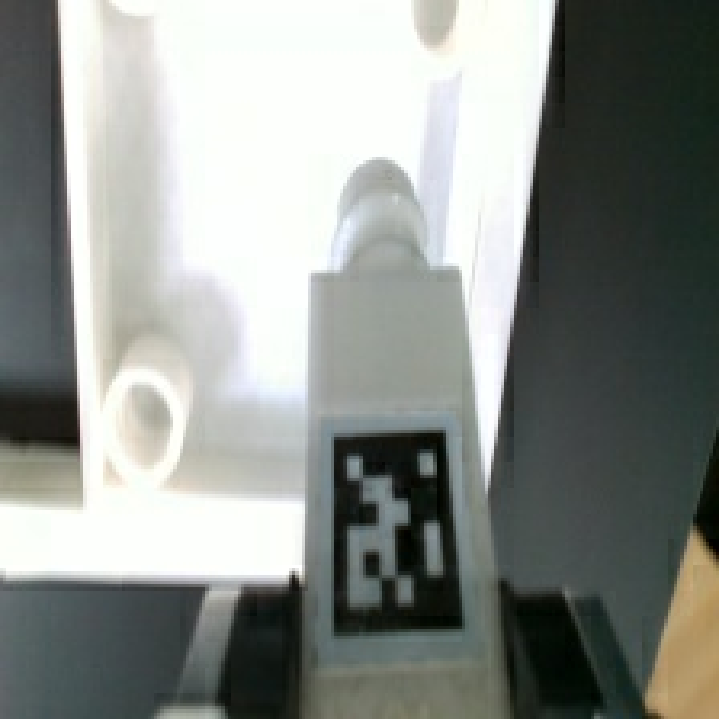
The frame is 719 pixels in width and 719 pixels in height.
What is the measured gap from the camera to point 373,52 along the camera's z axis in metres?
0.221

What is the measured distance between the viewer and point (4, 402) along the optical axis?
238 millimetres

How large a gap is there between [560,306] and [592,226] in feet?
0.089

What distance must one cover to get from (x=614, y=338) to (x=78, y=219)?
0.855ft

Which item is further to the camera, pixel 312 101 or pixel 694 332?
pixel 694 332

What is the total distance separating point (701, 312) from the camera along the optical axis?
275 millimetres

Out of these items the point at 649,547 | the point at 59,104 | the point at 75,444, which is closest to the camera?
the point at 59,104

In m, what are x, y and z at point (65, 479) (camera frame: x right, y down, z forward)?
(-0.142, 0.034, 0.242)

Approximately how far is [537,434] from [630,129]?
0.325 feet

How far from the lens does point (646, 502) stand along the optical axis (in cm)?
30.4

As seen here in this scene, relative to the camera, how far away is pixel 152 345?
23.4 cm

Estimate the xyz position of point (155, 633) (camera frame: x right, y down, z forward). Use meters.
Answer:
(-0.116, 0.088, 0.283)

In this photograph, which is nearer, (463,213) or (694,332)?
(463,213)

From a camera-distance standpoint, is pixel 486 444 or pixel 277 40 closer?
pixel 277 40

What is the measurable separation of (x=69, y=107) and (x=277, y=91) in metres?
0.082

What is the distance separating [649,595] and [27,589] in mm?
363

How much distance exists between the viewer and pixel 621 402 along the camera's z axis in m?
0.284

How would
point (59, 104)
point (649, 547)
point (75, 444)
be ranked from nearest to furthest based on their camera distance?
point (59, 104)
point (75, 444)
point (649, 547)

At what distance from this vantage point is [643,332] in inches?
10.78

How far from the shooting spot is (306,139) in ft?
0.743

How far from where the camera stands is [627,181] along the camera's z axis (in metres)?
0.251

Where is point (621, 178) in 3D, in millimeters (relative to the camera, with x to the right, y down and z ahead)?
(126, -49, 250)

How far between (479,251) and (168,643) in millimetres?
209
